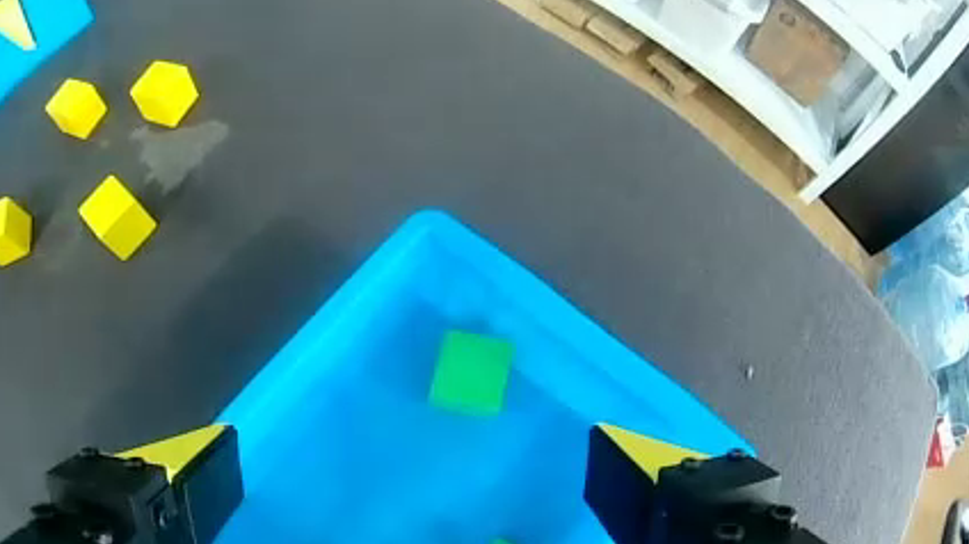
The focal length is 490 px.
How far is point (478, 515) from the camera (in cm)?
19.6
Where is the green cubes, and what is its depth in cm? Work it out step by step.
Location: (467, 371)
Endpoints: (462, 411), (481, 334)
Apparent size = √((481 − 462)² + (411 − 334)²) = 79 px
Real size ≈ 3.4 cm
Depth = focal length × real size / apparent size = 490 × 3.4 / 79 = 21.1 cm
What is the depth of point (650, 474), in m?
0.08
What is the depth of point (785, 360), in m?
0.23
